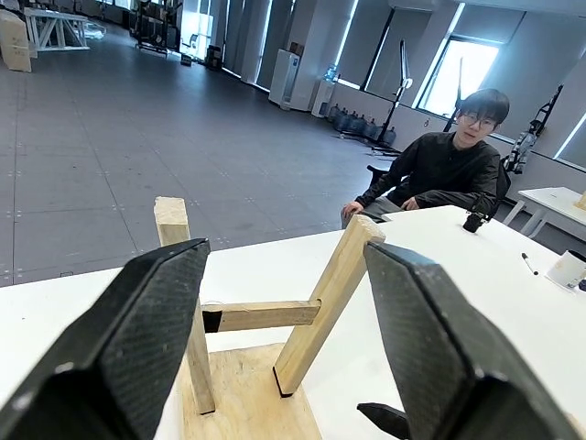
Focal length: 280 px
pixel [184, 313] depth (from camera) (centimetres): 8.1
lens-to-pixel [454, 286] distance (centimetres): 6.4
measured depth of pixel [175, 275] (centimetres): 7.5
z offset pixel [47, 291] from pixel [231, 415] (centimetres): 9.3
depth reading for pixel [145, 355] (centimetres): 6.0
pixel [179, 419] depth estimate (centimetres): 27.5
